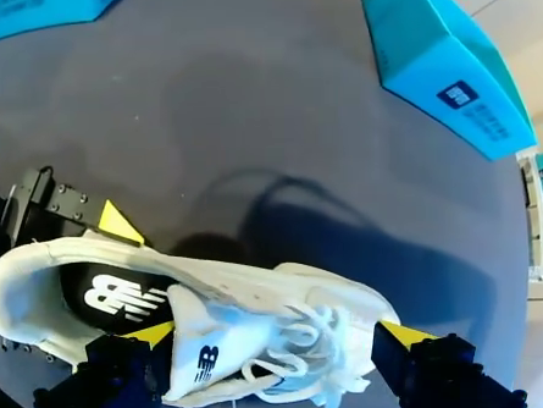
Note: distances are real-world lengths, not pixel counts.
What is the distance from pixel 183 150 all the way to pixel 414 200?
0.274 m

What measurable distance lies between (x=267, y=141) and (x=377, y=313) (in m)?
0.182

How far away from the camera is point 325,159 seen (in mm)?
260

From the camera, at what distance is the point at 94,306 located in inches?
5.21

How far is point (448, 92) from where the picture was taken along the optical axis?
0.291m

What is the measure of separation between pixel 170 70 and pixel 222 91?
0.206ft

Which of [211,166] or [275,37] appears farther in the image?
[275,37]

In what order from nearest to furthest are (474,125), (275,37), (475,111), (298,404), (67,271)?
(67,271) < (298,404) < (275,37) < (475,111) < (474,125)

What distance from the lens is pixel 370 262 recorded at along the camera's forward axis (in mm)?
251

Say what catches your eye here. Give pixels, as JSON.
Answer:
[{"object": "tongue", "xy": [198, 358]}]

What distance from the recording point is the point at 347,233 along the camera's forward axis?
24.9 centimetres

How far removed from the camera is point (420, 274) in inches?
10.77

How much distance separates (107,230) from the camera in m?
0.147

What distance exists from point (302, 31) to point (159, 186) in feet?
0.933

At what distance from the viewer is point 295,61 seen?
28.1 centimetres

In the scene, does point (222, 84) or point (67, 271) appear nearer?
point (67, 271)

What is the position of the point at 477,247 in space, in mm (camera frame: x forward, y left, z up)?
(335, -357, -65)

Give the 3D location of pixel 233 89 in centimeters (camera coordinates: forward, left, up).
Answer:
(24.4, 3.9, 11.8)
